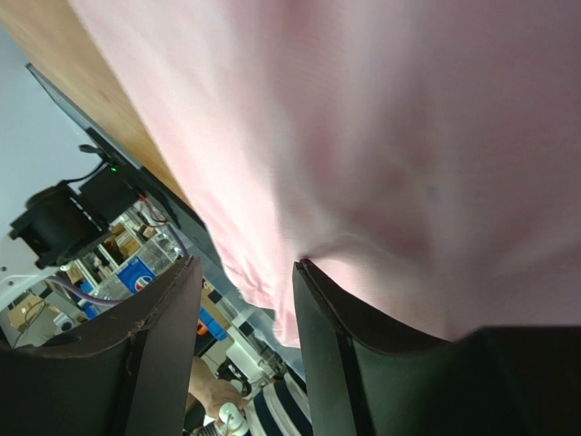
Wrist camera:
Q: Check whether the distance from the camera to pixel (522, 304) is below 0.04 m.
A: no
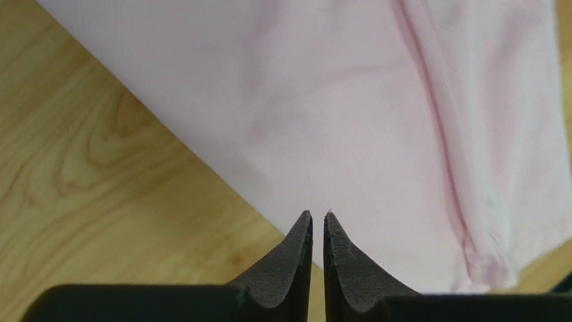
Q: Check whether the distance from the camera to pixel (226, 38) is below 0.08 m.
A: no
